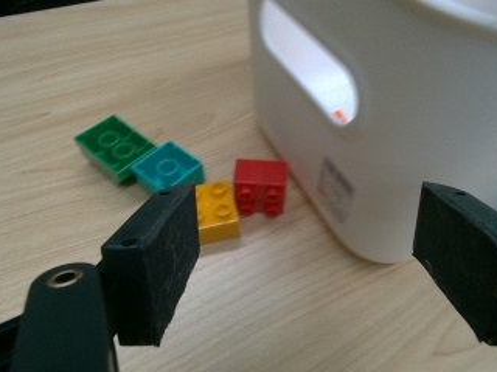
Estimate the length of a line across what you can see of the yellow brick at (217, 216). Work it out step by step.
Actual span ≈ 3.6 cm
Opposite edges: (215, 182), (220, 241)
Apparent span = sqrt((220 - 215)^2 + (241 - 182)^2) = 59 px
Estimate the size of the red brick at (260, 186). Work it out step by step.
Actual span ≈ 3.3 cm
Opposite edges: (260, 160), (260, 211)
Apparent span = 211 - 160 = 51 px
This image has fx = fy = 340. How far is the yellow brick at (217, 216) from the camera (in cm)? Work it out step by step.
Depth = focal length * actual span / apparent span = 340 * 3.6 / 59 = 20.7 cm
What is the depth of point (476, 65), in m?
0.087
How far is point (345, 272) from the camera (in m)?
0.199
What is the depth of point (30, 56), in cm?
31.1
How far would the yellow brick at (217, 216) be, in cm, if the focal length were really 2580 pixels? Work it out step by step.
Depth = focal length * actual span / apparent span = 2580 * 3.6 / 59 = 157.4 cm
